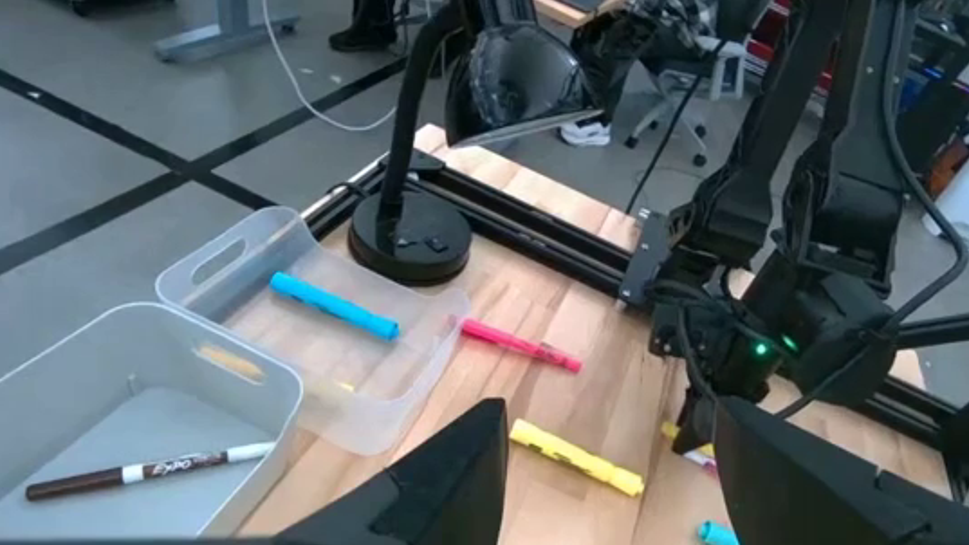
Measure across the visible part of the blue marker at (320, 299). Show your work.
Physical span ≈ 12.1 cm
Endpoints: (271, 278), (397, 333)
Span in the image = √((397 − 271)² + (333 − 278)²) = 137 px
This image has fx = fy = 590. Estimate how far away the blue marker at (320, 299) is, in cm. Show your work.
Distance = focal length × physical span / span in the image = 590 × 12.1 / 137 = 52.1 cm
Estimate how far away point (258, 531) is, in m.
0.385
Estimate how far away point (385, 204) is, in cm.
60.6
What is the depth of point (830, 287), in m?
0.396
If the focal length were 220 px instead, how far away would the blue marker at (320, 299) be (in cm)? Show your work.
Distance = focal length × physical span / span in the image = 220 × 12.1 / 137 = 19.4 cm
